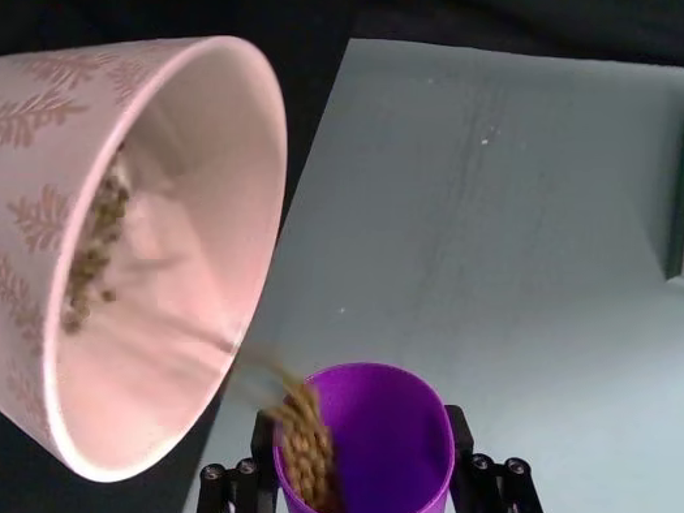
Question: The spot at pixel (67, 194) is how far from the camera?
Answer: 0.095 m

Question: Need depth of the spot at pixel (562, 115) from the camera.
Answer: 0.818 m

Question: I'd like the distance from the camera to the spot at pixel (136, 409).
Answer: 0.170 m

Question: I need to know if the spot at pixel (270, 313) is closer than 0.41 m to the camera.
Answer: no

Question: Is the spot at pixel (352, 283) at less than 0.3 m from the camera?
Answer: no

